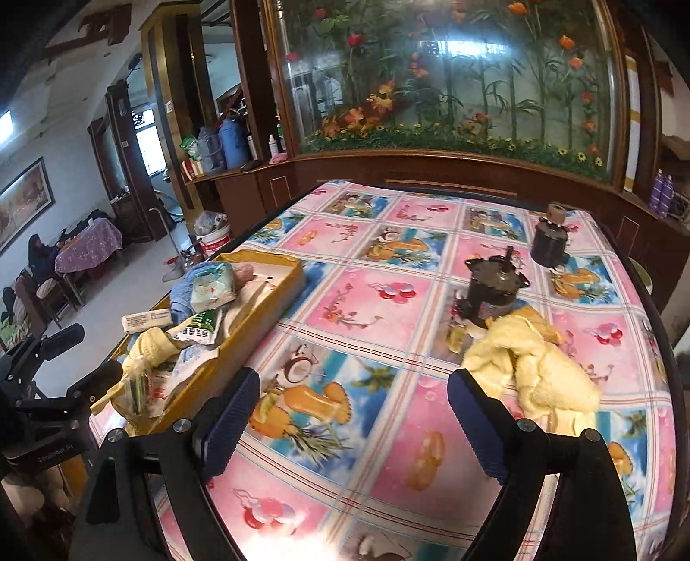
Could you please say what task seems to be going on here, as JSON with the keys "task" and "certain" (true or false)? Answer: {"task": "handling or wiping dark mechanical parts with a cloth", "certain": false}
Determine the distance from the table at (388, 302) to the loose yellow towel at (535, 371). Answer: ~19.2 cm
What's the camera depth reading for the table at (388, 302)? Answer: ~32.6 cm
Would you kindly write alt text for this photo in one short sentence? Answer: Black gripper jaws reach over a table with a colourful fruit-and-beach cover, holding a box of odds and ends, a yellow cloth and two dark devices.
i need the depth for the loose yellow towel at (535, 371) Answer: ~17.7 cm
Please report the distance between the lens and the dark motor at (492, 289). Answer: ~24.1 cm
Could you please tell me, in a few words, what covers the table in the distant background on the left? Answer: A purple patterned cloth
